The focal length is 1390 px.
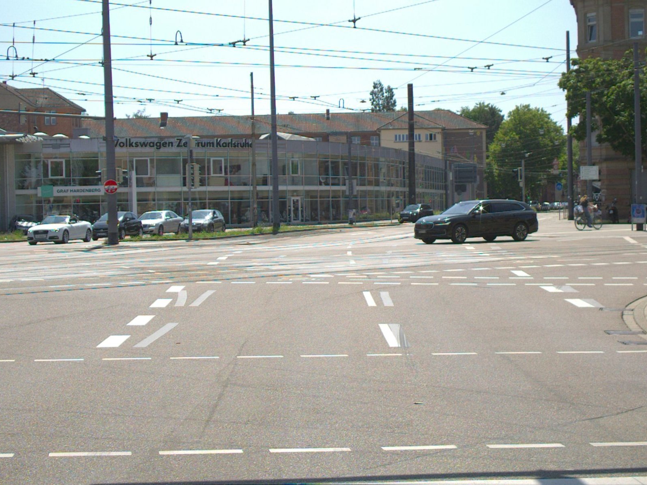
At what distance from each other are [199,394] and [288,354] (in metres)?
3.46

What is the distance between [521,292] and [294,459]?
1636 cm

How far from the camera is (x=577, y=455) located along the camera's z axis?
28.7 ft

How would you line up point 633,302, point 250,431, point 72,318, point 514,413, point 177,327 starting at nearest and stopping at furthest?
point 250,431, point 514,413, point 177,327, point 72,318, point 633,302

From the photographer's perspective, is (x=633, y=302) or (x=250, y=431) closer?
(x=250, y=431)

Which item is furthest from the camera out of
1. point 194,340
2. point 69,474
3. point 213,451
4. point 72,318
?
point 72,318

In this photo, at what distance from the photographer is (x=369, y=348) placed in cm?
1571

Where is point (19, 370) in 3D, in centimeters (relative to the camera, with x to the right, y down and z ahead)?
(-301, 125, 1364)

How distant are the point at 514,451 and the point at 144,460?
7.76ft

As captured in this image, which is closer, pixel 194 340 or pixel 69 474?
pixel 69 474

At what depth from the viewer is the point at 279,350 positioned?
15.5m

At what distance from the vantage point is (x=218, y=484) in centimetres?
779

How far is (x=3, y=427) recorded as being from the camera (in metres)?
9.76

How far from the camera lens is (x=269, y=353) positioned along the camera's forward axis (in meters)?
15.2

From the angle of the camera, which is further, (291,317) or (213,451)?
(291,317)

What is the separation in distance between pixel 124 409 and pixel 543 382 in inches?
160

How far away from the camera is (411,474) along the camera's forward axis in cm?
810

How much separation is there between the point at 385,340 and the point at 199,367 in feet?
11.8

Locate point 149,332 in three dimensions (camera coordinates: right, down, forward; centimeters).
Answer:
(-223, 114, 1766)

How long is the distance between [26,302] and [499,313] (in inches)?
299

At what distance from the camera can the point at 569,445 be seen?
9.32 metres

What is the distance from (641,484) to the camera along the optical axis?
7.97 metres

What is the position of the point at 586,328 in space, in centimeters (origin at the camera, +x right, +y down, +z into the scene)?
(345, 113, 1830)
